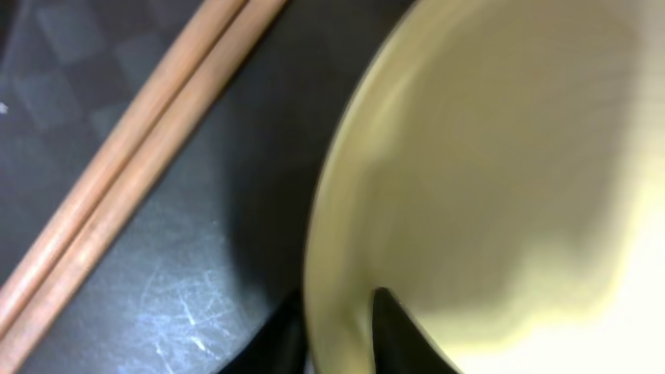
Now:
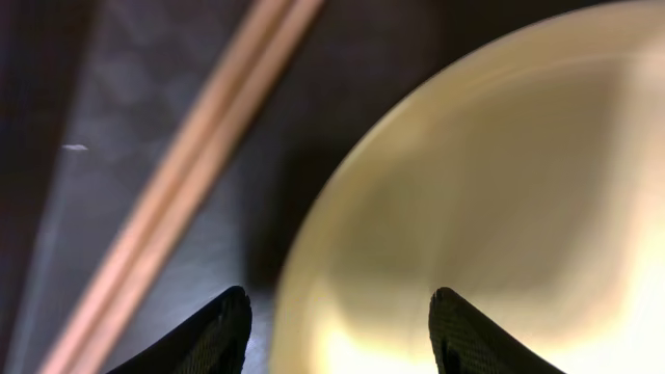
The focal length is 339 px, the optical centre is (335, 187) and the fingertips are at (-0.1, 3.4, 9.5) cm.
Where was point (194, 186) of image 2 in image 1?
[146, 166]
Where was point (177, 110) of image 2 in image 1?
[133, 77]
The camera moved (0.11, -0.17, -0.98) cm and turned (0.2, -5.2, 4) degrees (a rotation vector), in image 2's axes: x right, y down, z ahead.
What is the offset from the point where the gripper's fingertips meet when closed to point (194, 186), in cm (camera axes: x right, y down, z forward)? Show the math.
In image 1: (146, 166)
Lens distortion: small, but the shift is too small to rely on once the turn is undone
Estimated depth ≈ 10.0 cm
Right of the camera = (x - centre x) · depth / focal length = (194 - 335) · 10.0 / 339 = -4.2 cm
Down from the camera = (y - centre y) · depth / focal length = (186 - 187) · 10.0 / 339 = 0.0 cm
Offset = (right, down, depth) - fingertips = (-4.2, 0.0, 10.0) - (-0.1, 3.4, 9.5) = (-4.1, -3.4, 0.5) cm
Between the fingers? no
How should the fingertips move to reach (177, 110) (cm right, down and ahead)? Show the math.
In image 1: (133, 77)
Lens distortion: small
Corrected for the turn = (133, 77) rotated by (-0.2, 5.2, -4) degrees = (166, 96)
Parallax in y = 96 - 110 = -14 px
Pixels from centre = 96 - 187 = -91 px
Depth = (focal length · move down - pixels from centre · move ahead) / parallax = (339 · (-0.17) - (-91) · (-0.98)) / (-14) = (-57.63 - 89.18) / (-14) = -146.81 / (-14) = 10.5 cm
Right of the camera = (x - centre x) · depth / focal length = (177 - 335) · 10.5 / 339 = -4.9 cm
Down from the camera = (y - centre y) · depth / focal length = (110 - 187) · 10.5 / 339 = -2.4 cm
Offset = (right, down, depth) - fingertips = (-4.9, -2.4, 10.5) - (-0.1, 3.4, 9.5) = (-4.8, -5.8, 1.0) cm
Between the fingers? no
